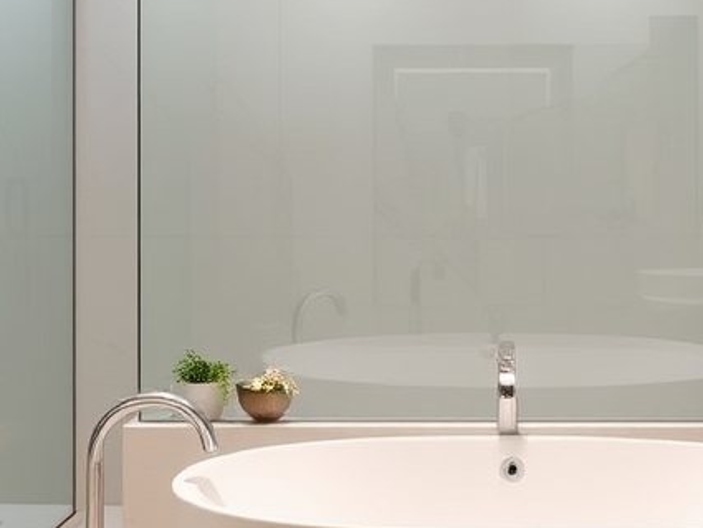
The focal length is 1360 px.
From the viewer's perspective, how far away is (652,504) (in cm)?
377

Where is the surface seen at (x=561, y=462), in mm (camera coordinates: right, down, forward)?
(589, 552, 3823)

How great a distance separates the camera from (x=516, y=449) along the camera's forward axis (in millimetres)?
3819

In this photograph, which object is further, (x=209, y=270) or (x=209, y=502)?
(x=209, y=270)

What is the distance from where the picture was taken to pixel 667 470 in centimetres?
377

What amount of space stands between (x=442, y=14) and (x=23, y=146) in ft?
4.98

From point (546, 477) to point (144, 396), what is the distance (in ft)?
3.77

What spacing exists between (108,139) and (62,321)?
0.71m

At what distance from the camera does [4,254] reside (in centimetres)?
433

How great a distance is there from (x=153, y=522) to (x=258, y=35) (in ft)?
4.73

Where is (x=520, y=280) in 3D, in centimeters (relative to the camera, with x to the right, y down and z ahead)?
(48, 5, 389)

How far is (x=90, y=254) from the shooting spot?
5.17 m

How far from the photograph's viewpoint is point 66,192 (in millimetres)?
5026

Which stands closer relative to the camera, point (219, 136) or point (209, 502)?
point (209, 502)

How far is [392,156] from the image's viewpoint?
390 centimetres

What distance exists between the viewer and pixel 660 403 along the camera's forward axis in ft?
12.8

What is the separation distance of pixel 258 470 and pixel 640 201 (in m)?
1.30

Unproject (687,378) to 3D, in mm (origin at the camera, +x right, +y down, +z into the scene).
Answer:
(965, 326, 3894)

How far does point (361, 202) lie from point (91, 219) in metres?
1.59

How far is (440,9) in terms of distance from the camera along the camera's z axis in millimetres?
3867
